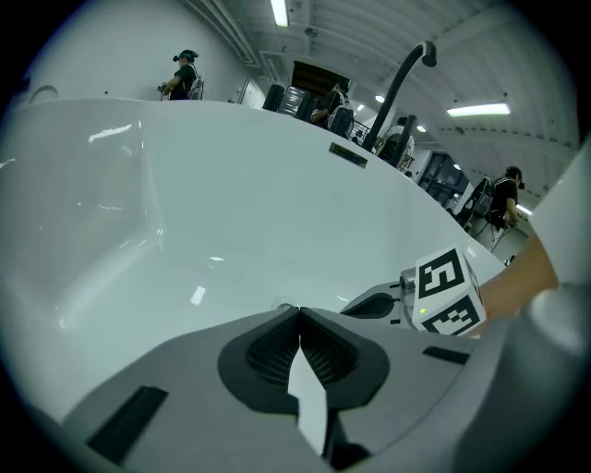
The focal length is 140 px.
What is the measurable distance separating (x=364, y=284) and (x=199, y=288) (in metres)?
0.54

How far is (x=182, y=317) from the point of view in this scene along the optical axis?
12.17 inches

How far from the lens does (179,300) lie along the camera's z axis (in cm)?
31.6

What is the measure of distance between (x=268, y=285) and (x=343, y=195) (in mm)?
349

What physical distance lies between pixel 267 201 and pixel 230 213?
0.11 meters

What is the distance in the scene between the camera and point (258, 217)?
378mm

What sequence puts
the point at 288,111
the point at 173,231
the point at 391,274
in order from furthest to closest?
the point at 288,111
the point at 391,274
the point at 173,231

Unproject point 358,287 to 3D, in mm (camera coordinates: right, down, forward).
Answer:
(217, 185, 460)

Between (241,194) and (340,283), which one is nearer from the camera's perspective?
(241,194)

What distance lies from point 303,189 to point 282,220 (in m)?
0.10

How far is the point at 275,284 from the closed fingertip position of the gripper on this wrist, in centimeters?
33.6

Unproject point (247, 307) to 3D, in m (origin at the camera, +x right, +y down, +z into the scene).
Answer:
(-0.155, 0.220, 0.391)

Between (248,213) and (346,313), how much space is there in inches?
13.11

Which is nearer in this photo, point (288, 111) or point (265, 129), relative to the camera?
point (265, 129)

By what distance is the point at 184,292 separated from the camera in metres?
0.33

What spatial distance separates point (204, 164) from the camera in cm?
31.8

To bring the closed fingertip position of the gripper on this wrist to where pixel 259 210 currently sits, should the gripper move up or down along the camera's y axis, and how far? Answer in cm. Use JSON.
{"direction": "up", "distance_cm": 12.5}

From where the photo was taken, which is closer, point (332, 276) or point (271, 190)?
point (271, 190)

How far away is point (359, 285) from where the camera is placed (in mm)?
459

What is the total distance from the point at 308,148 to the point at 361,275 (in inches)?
16.94

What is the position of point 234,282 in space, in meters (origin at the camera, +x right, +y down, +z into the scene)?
(-0.200, 0.144, 0.401)

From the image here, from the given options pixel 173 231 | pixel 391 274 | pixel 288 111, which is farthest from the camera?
pixel 288 111

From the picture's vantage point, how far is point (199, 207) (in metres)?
0.36

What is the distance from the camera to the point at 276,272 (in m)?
0.42

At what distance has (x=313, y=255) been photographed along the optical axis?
1.378ft

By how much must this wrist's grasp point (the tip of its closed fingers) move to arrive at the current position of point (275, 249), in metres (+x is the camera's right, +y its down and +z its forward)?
(-0.075, -0.013, 0.300)

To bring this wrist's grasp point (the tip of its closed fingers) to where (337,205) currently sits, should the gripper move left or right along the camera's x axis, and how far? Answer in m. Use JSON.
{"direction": "right", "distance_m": 0.101}
